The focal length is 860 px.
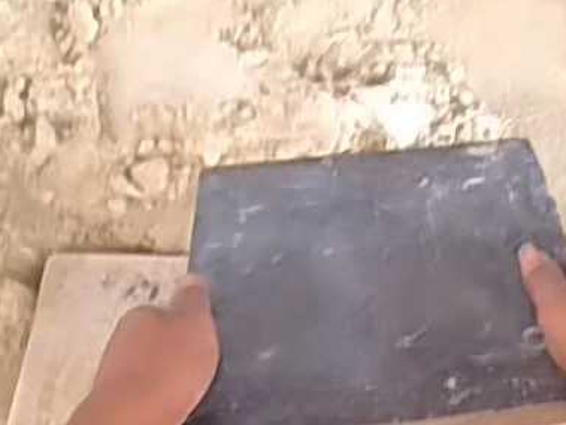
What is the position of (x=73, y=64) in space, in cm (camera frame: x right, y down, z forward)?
(-19.1, -13.5, 84.8)

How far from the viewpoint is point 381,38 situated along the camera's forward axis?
0.870 metres

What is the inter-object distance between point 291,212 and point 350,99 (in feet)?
0.712

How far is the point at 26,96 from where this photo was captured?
82.4 centimetres

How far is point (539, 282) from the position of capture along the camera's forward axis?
45.6 centimetres

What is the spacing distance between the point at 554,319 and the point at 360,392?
10.9 cm

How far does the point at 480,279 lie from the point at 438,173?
11.2 centimetres

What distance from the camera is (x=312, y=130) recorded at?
75.0 cm

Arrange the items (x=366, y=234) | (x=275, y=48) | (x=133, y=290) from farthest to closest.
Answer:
(x=275, y=48)
(x=133, y=290)
(x=366, y=234)

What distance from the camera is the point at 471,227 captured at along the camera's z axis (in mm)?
530

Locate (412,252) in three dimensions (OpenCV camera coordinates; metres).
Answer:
(0.079, 0.024, 0.518)

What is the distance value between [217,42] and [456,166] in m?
0.331

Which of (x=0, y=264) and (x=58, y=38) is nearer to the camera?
(x=0, y=264)

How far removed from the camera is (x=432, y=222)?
538mm

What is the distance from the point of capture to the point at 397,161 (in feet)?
1.968

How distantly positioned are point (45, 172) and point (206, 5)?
0.725 feet

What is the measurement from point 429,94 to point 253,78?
0.164 m

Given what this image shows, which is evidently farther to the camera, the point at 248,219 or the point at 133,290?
the point at 133,290

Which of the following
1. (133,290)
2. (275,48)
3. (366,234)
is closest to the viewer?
(366,234)

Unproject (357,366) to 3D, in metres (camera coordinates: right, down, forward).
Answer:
(0.040, 0.082, 0.452)

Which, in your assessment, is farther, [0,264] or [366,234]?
[0,264]

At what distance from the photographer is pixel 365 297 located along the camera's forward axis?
19.41 inches

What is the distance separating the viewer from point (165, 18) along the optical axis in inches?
33.94
